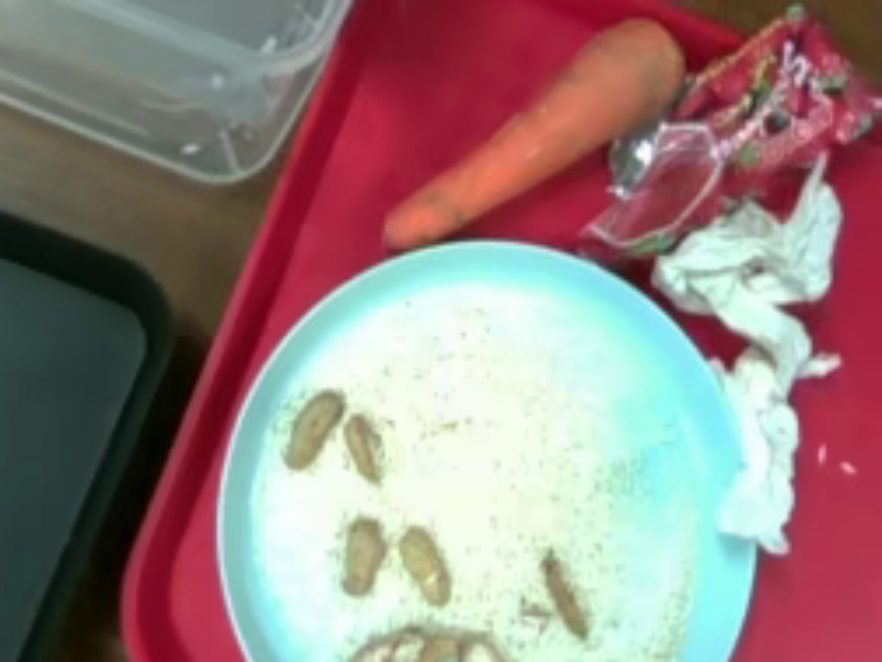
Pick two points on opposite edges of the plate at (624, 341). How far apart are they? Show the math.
Physical size ≈ 17.2 cm
Edges: (223, 564), (719, 496)
Size in pixels = √((719 - 223)² + (564 - 496)²) = 501 px
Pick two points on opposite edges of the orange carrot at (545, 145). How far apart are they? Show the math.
Physical size ≈ 11.3 cm
Edges: (435, 240), (669, 40)
Size in pixels = √((669 - 435)² + (240 - 40)²) = 308 px
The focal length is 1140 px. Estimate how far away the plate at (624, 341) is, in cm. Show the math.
Depth = focal length × physical size / size in pixels = 1140 × 17.2 / 501 = 39.1 cm
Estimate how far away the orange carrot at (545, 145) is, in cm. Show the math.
Depth = focal length × physical size / size in pixels = 1140 × 11.3 / 308 = 41.8 cm
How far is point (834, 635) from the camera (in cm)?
41.1
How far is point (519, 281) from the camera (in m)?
0.40
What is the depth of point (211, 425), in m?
0.38
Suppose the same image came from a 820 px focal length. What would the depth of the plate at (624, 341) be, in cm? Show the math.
Depth = focal length × physical size / size in pixels = 820 × 17.2 / 501 = 28.2 cm
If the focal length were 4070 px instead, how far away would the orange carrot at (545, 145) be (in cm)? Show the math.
Depth = focal length × physical size / size in pixels = 4070 × 11.3 / 308 = 149.3 cm
